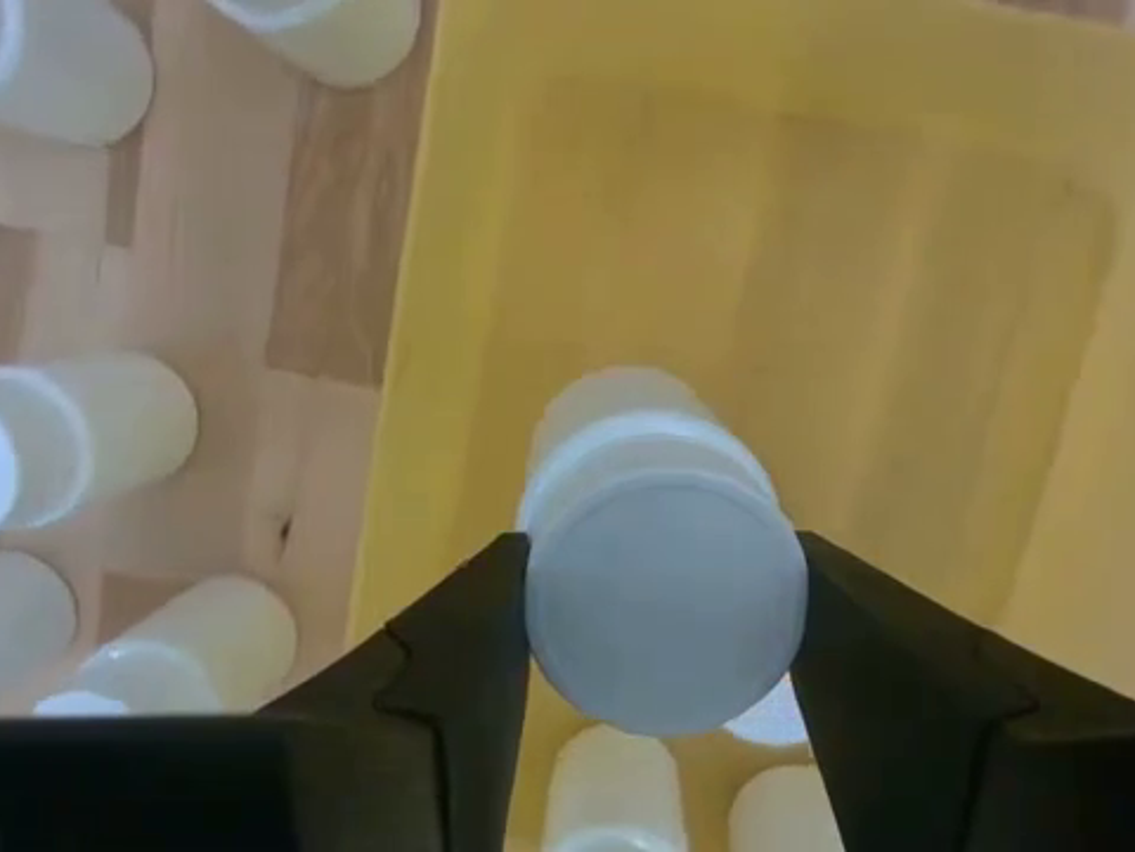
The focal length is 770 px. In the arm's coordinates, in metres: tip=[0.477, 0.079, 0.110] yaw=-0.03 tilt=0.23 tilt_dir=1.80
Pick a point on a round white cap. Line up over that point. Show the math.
Round white cap: pixel (667, 566)
Where the gripper would land: (661, 563)
Error right in the picture ≈ 0.000 m
Error up in the picture ≈ 0.005 m
Picture right, in the arm's axes = (cos(yaw), sin(yaw)) = (cos(-0.03), sin(-0.03)) = (1.000, -0.030)
Picture up, in the arm's axes = (-sin(yaw), cos(yaw)) = (0.030, 1.000)
Move = error right × picture right + error up × picture up = 0.000 × (1.000, -0.030) + 0.005 × (0.030, 1.000) = (0.000, 0.005) m
New position = tip + move = (0.477, 0.079) + (0.000, 0.005) = (0.477, 0.084) m
Length of the move = √(0.000² + 0.005²) = 0.005 m
Lined up to begin with (within 0.02 m)? 0.005 < 0.02, so yes
